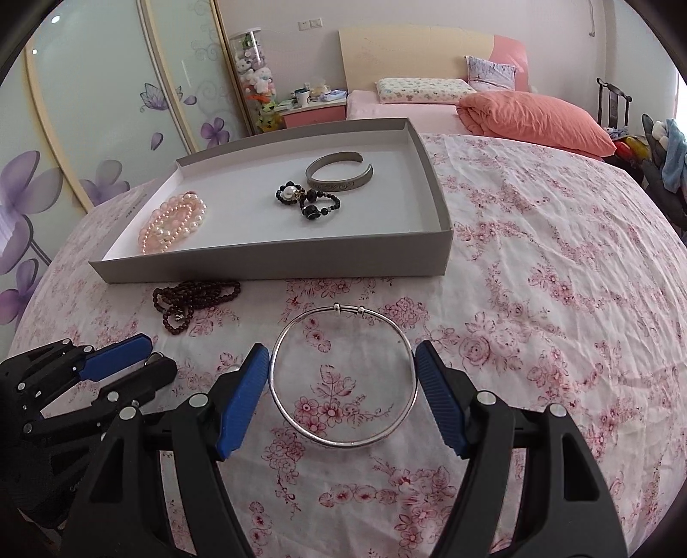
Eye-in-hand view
(1) Range to the tray at (275,260)? Tell me briefly.
Solution: It's 15.0 centimetres away.
(2) Find the distance between the bedspread at (537,301) and the tray at (275,260). Tell me briefly.
Solution: Somewhere around 16.0 centimetres.
(3) depth of the bedspread at (537,301)
Tell me briefly.
Solution: 12.8 centimetres.
